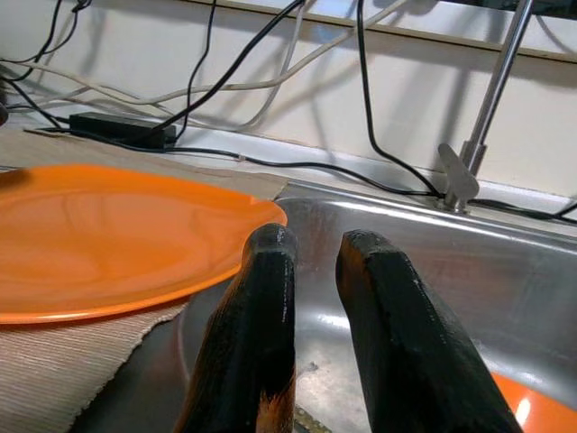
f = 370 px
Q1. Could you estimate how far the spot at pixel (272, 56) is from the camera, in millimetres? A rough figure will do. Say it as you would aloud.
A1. Four hundred ninety-eight millimetres.

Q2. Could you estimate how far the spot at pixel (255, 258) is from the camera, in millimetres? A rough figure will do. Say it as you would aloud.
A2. Eighty-two millimetres.

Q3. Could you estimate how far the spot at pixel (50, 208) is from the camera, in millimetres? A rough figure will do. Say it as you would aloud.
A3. Two hundred sixty-one millimetres.

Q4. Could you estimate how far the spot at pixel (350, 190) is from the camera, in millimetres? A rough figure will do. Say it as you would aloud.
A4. Four hundred sixty-three millimetres.

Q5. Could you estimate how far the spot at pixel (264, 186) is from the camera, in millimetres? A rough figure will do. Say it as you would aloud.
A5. Three hundred eighty-eight millimetres.

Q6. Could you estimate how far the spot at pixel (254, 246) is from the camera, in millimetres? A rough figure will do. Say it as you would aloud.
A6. Eighty-eight millimetres.

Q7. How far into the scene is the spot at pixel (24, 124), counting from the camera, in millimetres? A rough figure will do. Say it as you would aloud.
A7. Five hundred five millimetres.

